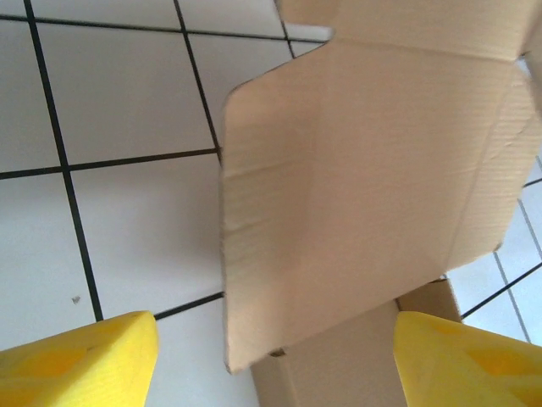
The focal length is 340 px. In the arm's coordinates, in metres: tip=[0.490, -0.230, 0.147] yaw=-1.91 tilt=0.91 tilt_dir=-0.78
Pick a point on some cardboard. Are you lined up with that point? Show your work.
Cardboard: pixel (378, 153)
Where the gripper would land if lowered vertically: (168, 324)
Gap right in the image ≈ 0.064 m
Gap up in the image ≈ 0.077 m
Image right, in the arm's axes = (cos(yaw), sin(yaw)) = (cos(-1.91), sin(-1.91)) = (-0.333, -0.943)
Image up, in the arm's axes = (-sin(yaw), cos(yaw)) = (0.943, -0.333)
Move = gap right · image right + gap up · image up = 0.064 · (-0.333, -0.943) + 0.077 · (0.943, -0.333) = (0.051, -0.086) m
Target = tip + move = (0.490, -0.230) + (0.051, -0.086) = (0.541, -0.316) m
Distance to move = √(0.051² + (-0.086)²) = 0.100 m
Lined up (within 0.02 m)? 0.100 ≥ 0.02, so no
